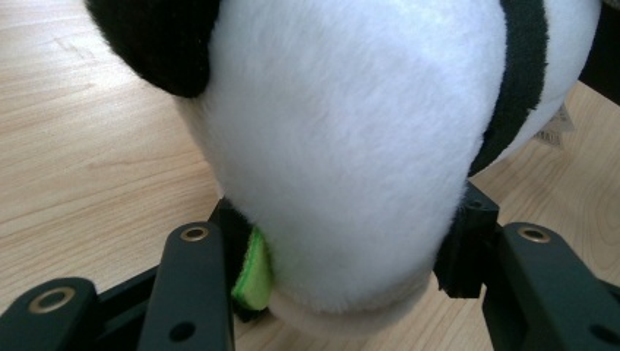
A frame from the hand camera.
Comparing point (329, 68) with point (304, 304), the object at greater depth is point (304, 304).
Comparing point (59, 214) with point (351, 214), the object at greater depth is point (59, 214).
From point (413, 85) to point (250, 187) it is 0.040 m.
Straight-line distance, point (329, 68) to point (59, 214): 0.143 m.
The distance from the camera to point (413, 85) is 0.065 m.
